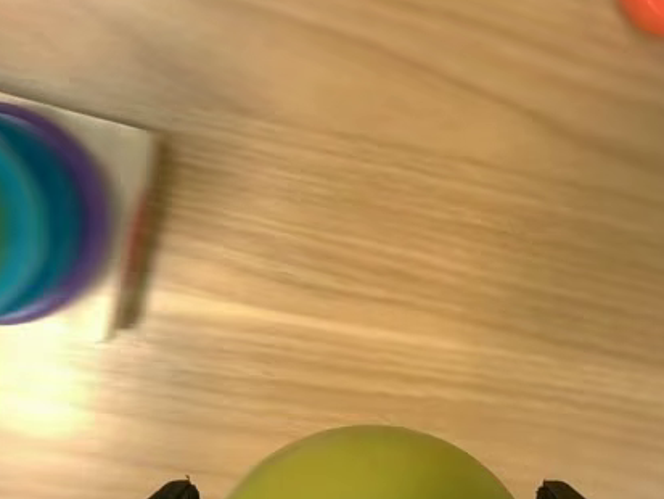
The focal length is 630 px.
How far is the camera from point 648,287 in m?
0.264

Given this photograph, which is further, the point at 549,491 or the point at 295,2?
the point at 295,2

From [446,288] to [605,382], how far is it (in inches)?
3.34

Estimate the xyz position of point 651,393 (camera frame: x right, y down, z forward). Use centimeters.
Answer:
(14.4, 6.5, 26.9)

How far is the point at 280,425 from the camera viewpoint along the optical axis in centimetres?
26.9

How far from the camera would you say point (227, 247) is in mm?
261

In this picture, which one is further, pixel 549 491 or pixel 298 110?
pixel 298 110

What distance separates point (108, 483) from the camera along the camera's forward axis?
272mm

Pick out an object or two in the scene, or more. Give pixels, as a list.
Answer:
- yellow ring (365, 486)

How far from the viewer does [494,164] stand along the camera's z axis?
258 millimetres

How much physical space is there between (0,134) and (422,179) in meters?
0.151

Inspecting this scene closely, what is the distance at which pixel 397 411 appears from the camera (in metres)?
0.269

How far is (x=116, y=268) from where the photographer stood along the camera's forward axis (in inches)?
9.43

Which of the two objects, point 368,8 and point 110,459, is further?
point 110,459

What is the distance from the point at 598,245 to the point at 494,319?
2.16 inches

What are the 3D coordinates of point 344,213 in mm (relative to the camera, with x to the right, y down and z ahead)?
(6, -15, 259)

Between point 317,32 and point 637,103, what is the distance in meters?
0.135

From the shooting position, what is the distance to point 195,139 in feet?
0.840
